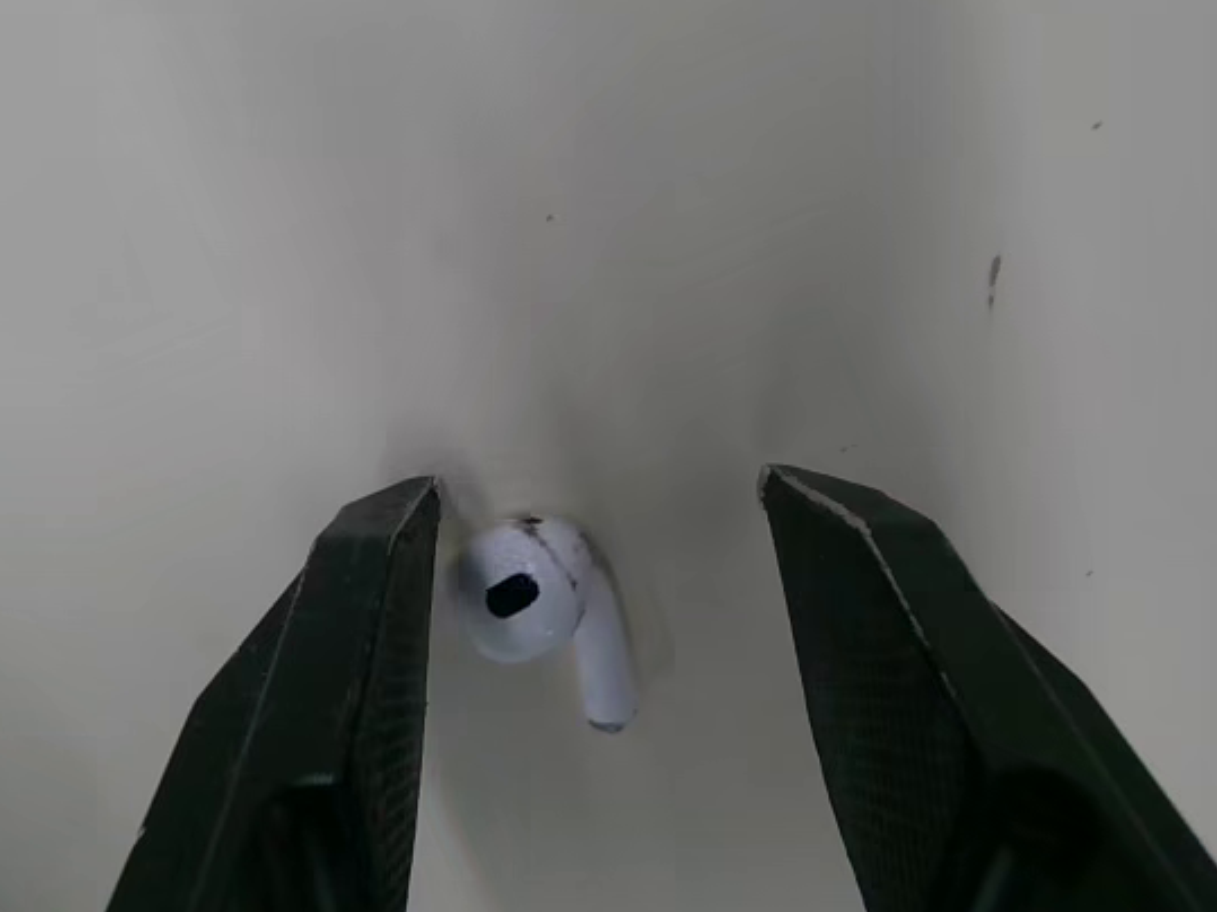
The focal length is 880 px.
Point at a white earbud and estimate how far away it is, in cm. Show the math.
Position in the image: (533, 585)
Endpoints: (485, 652), (618, 607)
Size in the image = √((618 - 485)² + (652 - 607)²) = 140 px
True size ≈ 1.7 cm
Depth = focal length · true size / size in the image = 880 · 1.7 / 140 = 10.7 cm
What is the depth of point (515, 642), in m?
0.10
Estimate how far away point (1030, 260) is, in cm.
10.3
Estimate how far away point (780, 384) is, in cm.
10.5
